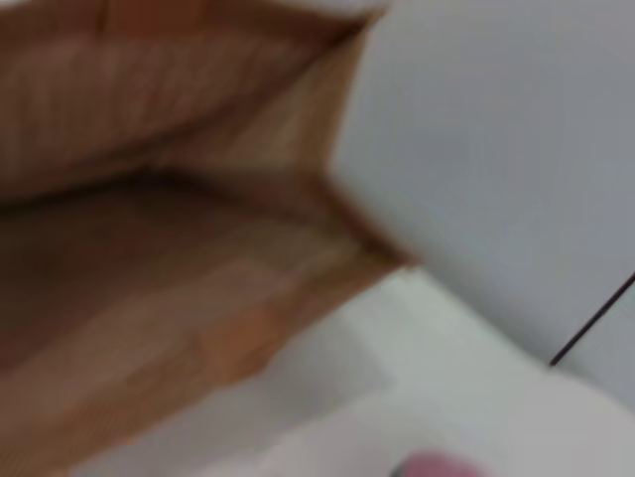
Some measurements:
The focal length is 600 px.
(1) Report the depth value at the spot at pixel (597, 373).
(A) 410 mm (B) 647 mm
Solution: (A)
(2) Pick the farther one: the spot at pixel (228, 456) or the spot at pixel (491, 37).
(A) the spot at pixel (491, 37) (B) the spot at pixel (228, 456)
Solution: (A)
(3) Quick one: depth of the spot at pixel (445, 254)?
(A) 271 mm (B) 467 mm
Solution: (B)
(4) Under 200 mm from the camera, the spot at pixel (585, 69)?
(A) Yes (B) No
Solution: (B)
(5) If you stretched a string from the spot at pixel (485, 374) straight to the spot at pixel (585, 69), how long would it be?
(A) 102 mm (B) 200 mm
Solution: (B)
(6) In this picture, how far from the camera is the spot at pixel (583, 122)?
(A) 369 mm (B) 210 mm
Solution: (A)
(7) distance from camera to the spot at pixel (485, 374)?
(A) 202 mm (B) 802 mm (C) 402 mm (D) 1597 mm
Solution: (C)
